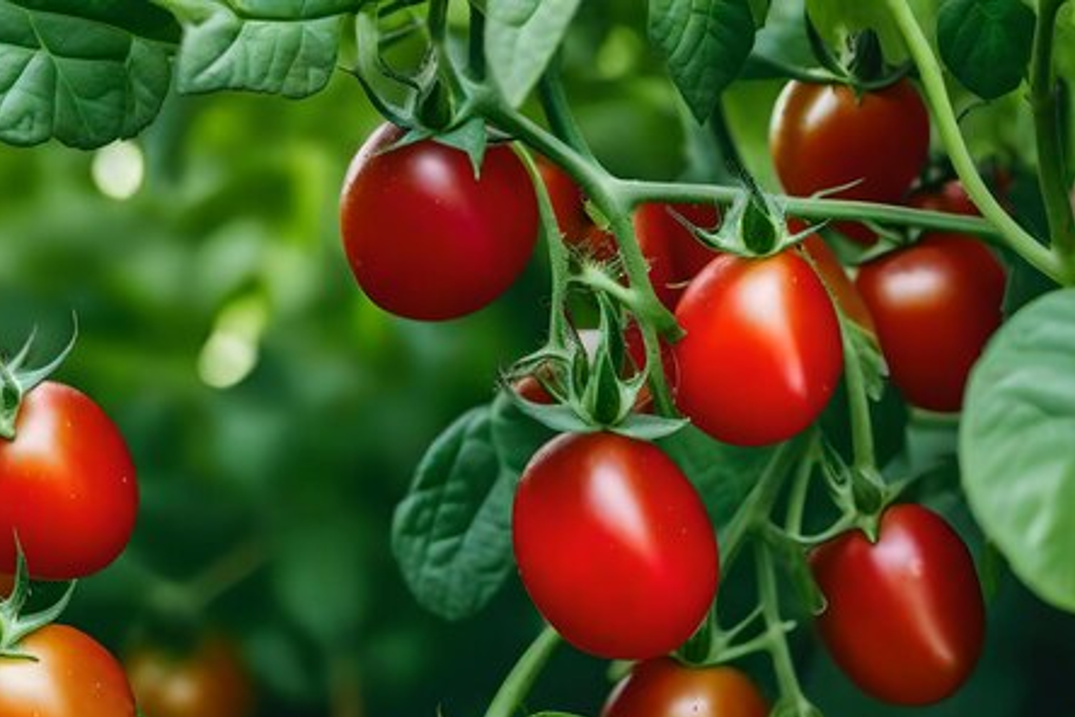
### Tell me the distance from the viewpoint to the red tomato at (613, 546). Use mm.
Close to 526 mm.

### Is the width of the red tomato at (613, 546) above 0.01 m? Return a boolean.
True

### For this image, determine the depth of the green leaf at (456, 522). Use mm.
Roughly 634 mm.

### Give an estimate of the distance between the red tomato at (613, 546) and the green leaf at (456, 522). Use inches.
Close to 4.3 in.

